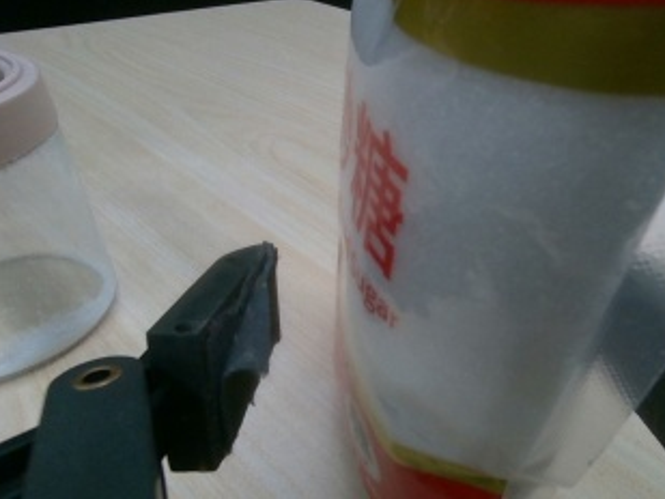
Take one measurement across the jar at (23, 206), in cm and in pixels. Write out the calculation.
Real size ≈ 10.9 cm
Edges: (23, 61), (23, 373)
Apparent size = 373 − 61 = 312 px
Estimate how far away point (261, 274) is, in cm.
8.8
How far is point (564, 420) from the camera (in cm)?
7.5
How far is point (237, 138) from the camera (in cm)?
32.9
